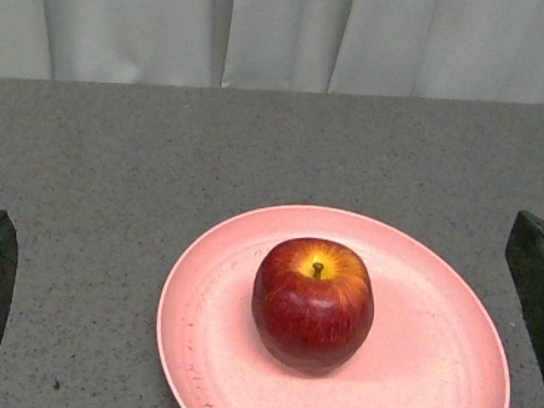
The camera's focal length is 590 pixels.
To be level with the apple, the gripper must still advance 16.9 centimetres.
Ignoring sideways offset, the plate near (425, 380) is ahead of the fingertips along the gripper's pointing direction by 16.8 centimetres.
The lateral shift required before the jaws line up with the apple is 5.5 centimetres to the right.
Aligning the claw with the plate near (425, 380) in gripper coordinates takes 13.6 centimetres to the right and 27.1 centimetres down.
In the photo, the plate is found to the right of the gripper.
